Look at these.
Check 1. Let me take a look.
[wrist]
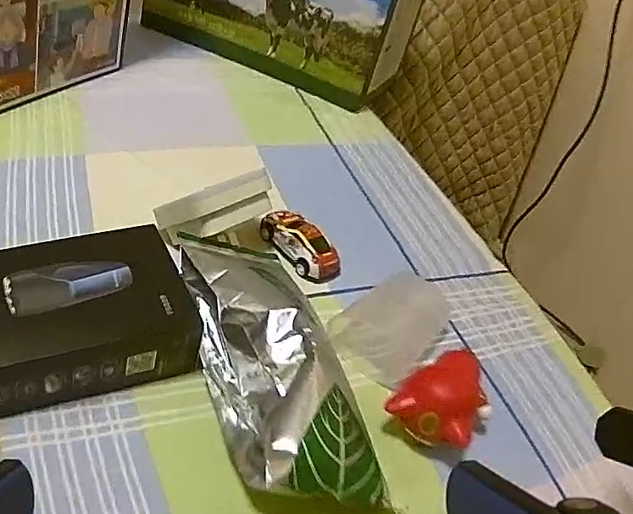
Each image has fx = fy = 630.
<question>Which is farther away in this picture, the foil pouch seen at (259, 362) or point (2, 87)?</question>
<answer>Point (2, 87)</answer>
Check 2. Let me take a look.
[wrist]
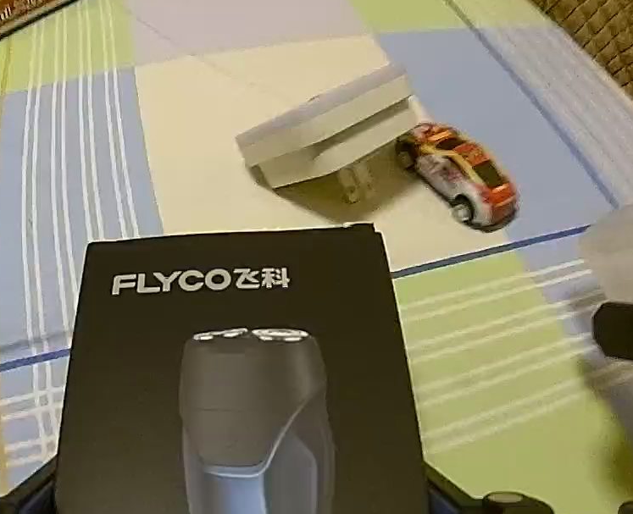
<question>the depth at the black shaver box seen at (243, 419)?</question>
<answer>Around 12.4cm</answer>
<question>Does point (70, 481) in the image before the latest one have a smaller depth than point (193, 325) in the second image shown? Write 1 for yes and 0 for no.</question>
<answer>0</answer>
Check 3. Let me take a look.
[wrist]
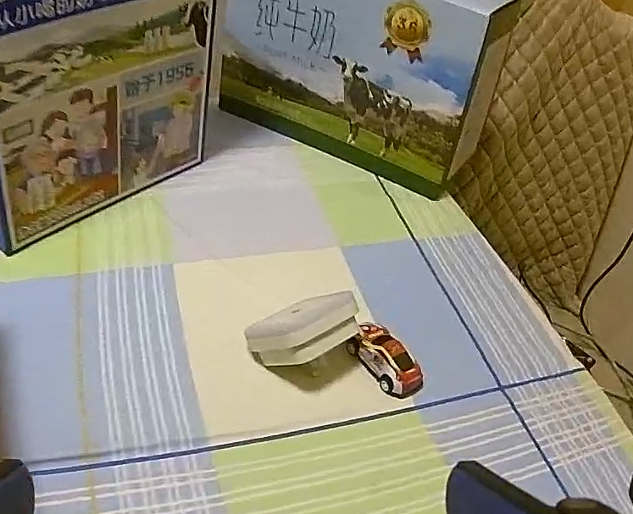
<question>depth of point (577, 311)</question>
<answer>Around 104.9cm</answer>
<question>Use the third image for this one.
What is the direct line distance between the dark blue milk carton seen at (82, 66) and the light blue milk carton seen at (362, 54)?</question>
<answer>Around 27.3cm</answer>
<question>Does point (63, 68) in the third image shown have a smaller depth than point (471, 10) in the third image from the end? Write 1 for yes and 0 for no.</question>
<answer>1</answer>
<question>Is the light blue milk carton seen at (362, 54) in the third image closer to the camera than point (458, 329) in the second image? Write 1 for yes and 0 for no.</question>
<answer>0</answer>
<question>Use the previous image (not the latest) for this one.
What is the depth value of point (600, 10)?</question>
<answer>Around 70.6cm</answer>
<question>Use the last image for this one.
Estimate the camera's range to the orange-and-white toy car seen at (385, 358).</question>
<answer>Around 43.5cm</answer>
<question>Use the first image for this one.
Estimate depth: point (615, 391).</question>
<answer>Around 93.7cm</answer>
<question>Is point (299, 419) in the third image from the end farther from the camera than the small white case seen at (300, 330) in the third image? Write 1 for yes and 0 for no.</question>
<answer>0</answer>
